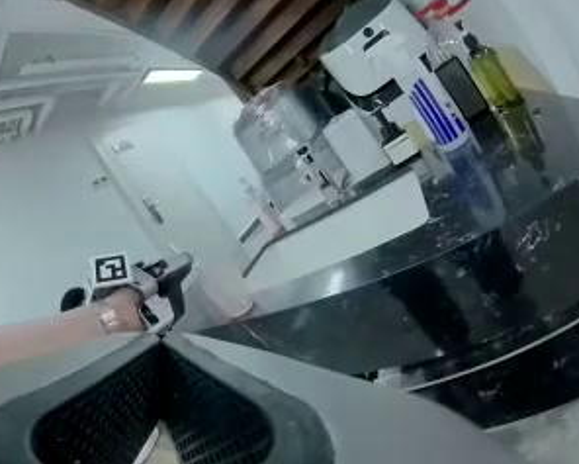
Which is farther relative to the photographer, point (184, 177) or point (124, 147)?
point (184, 177)

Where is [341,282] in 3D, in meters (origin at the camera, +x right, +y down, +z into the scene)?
(0.072, 0.069, 0.431)

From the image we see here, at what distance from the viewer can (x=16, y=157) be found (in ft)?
5.374

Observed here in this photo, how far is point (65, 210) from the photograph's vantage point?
1897 mm

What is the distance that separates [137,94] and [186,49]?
5.915 feet

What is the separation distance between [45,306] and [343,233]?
2.000 m

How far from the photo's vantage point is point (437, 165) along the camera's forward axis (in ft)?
1.944

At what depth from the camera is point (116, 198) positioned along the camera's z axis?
2.369 metres

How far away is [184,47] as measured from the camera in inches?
75.85

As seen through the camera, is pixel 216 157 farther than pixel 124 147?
Yes

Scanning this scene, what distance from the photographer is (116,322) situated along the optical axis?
36.4cm

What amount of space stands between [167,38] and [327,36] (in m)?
1.182

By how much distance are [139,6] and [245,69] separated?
1.097 meters

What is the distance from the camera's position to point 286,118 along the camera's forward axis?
1737 mm

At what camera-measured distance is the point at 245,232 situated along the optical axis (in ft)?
12.059

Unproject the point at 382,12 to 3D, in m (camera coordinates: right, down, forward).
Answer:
(0.553, -1.041, 1.326)

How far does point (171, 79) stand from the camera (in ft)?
10.337

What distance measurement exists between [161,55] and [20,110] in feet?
5.936

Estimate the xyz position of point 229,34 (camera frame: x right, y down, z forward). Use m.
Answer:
(-0.367, -1.570, 2.041)

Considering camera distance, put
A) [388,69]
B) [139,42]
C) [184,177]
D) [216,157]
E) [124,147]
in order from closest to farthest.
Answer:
1. [388,69]
2. [139,42]
3. [124,147]
4. [184,177]
5. [216,157]

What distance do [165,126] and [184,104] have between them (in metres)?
0.819

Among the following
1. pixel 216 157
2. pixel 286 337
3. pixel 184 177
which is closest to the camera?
pixel 286 337

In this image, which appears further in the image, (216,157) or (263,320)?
(216,157)
